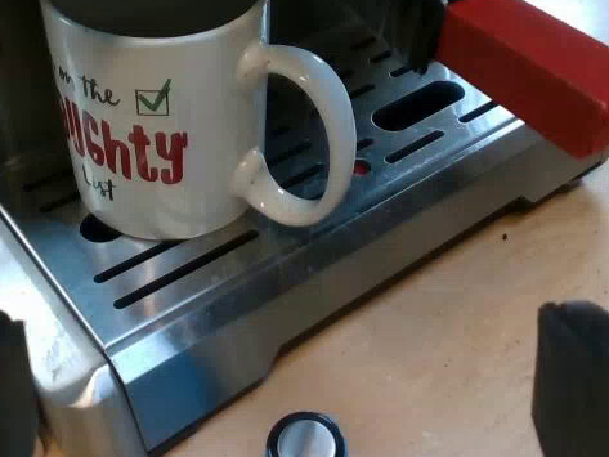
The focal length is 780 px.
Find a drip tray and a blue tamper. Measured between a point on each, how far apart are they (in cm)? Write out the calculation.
Drip tray: pixel (232, 307), depth ~ 29.5 cm
Blue tamper: pixel (305, 448), depth ~ 23.7 cm
Gap across the image ~ 4.2 cm
Depth gap = 29.5 - 23.7 = 5.8 cm
Straight-line distance = sqrt(gap across the image**2 + depth gap**2) = sqrt(4.2**2 + 5.8**2) = 7.2 cm
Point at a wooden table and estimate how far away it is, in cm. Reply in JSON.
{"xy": [464, 313], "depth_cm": 36.3}
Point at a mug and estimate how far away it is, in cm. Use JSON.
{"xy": [161, 107], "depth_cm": 26.8}
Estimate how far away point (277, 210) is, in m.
0.304
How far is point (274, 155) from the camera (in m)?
0.356
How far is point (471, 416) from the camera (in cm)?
32.4
